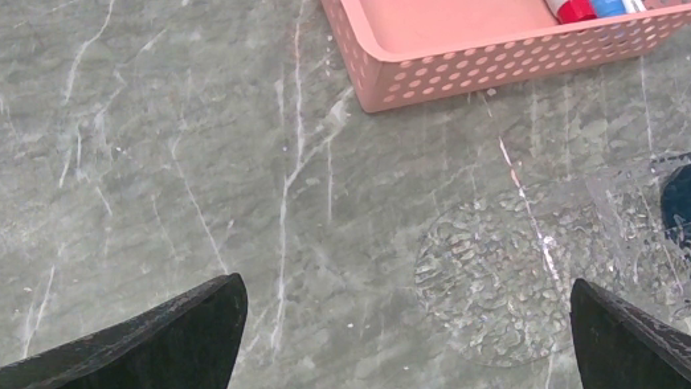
Prompt: How much further along its pointing direction must the tool tip go to reach the level of the tray at <440, 7>? Tell me briefly.
Response: 33.7 cm.

Prompt: How far left or right of the fingertips is the tray at <440, 7>? Tell me briefly.
Response: Estimate: 1.2 cm right.

